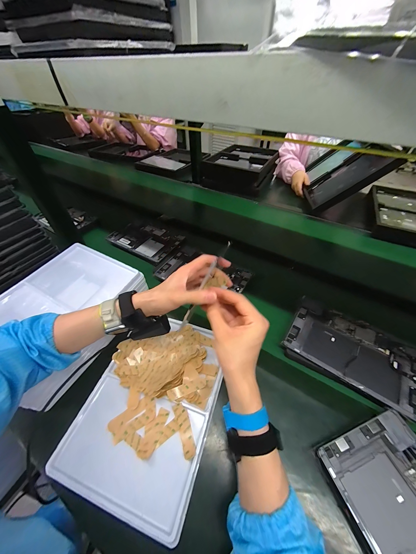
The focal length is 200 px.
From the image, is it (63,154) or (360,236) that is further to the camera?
(63,154)

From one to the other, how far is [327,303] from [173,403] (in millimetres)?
492

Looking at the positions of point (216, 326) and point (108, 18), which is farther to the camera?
point (108, 18)

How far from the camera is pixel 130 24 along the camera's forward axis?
1.212 ft

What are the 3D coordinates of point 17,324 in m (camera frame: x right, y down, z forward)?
(-0.303, 0.075, 0.319)

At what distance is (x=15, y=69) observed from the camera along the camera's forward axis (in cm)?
32.7

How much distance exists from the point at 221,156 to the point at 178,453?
1232mm

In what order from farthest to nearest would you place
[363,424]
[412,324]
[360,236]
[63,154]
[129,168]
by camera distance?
[63,154], [129,168], [360,236], [412,324], [363,424]

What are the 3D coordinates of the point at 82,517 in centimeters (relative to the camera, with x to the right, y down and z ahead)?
(-20.9, 40.0, 33.5)

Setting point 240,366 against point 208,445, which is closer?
point 240,366

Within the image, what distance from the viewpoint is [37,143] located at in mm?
1670

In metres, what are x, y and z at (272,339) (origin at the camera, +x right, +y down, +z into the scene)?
(0.154, 0.151, 0.483)

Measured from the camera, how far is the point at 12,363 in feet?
0.924

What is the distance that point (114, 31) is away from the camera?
35.3 cm

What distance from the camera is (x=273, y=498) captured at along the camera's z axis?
232mm

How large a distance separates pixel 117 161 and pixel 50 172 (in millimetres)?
399

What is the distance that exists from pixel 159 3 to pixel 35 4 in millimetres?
245

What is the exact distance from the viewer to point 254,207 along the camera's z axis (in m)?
0.955

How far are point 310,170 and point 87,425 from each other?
1.332m

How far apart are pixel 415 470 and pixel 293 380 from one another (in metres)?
0.203

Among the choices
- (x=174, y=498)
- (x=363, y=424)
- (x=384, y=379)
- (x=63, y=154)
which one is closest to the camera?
(x=174, y=498)

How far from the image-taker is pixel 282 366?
1.457 ft

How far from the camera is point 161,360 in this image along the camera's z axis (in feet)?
1.439
